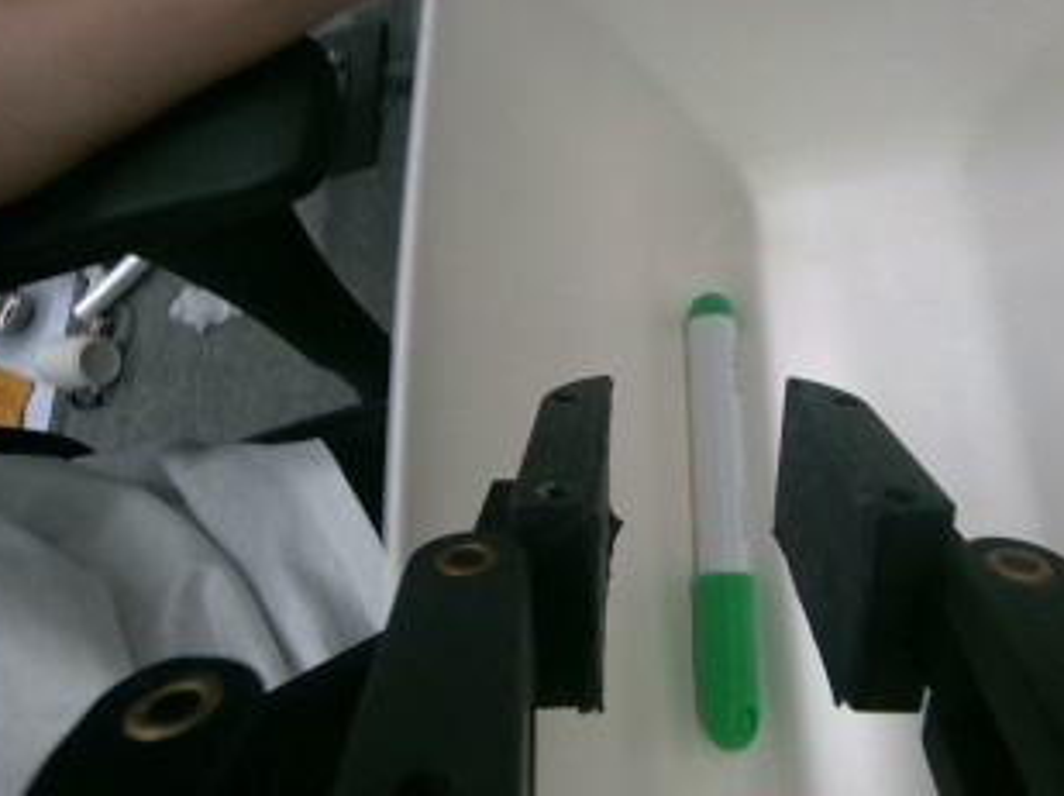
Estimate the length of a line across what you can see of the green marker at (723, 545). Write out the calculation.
Actual size ≈ 13.1 cm
Edge pixels: (717, 294), (728, 748)
Size in pixels = sqrt((728 - 717)^2 + (748 - 294)^2) = 454 px
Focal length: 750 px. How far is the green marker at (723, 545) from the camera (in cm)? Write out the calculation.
Distance from the camera = focal length * actual size / size in pixels = 750 * 13.1 / 454 = 21.6 cm
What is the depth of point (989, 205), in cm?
22.7
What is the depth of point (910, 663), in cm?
7.7
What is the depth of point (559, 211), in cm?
16.7
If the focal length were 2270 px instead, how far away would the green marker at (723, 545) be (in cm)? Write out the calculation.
Distance from the camera = focal length * actual size / size in pixels = 2270 * 13.1 / 454 = 65.5 cm
